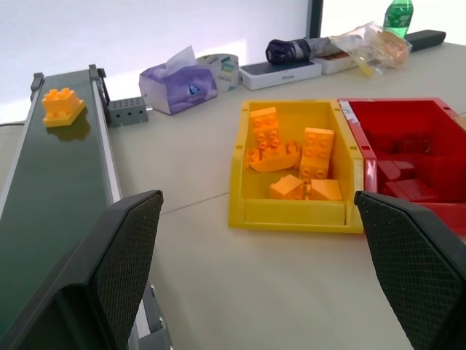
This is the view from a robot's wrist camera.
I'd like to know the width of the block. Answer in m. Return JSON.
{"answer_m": 0.049}
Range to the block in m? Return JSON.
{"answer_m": 0.368}
